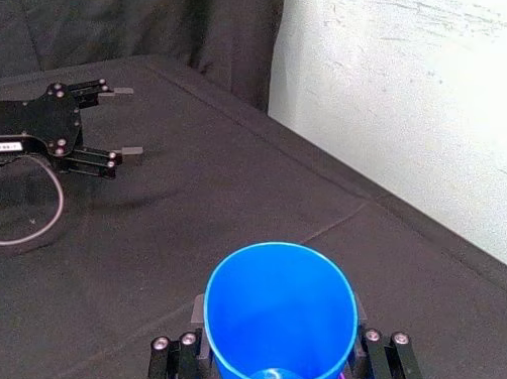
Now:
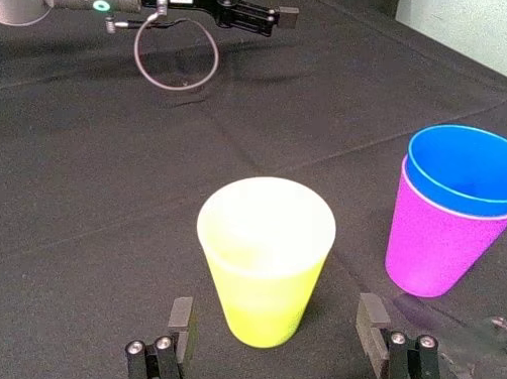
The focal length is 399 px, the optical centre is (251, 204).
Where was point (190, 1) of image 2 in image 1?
[19, 148]
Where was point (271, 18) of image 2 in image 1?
[111, 163]
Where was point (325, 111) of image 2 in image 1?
[188, 241]
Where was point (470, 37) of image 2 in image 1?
[340, 111]
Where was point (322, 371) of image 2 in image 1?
out of view
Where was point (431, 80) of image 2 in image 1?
[296, 187]
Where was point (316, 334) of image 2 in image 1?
out of view
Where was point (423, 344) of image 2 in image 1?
on the gripper
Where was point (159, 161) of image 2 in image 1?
out of view
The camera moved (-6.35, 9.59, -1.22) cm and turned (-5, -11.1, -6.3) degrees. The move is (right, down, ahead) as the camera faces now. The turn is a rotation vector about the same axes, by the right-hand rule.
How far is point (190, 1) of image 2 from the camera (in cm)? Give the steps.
Match in image 1: (19, 148)
Lens distortion: small
With the camera's turn undone = (19, 148) rotated by (5, 11.1, 6.3) degrees = (118, 99)
Shift in y = 99 - 1 = 98 px
Pixels from centre = 99 - 204 = -105 px
Depth = (focal length · move down - pixels from centre · move ahead) / shift = (399 · 9.59 - (-105) · (-1.22)) / 98 = (3826.41 - 128.1) / 98 = 3698.31 / 98 = 37.7 cm
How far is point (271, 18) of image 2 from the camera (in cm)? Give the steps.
Match in image 1: (111, 163)
Lens distortion: small
With the camera's turn undone = (111, 163) rotated by (5, 11.1, 6.3) degrees = (199, 120)
Shift in y = 120 - 18 = 102 px
Pixels from centre = 120 - 204 = -84 px
Depth = (focal length · move down - pixels from centre · move ahead) / shift = (399 · 9.59 - (-84) · (-1.22)) / 102 = (3826.41 - 102.48) / 102 = 3723.93 / 102 = 36.5 cm
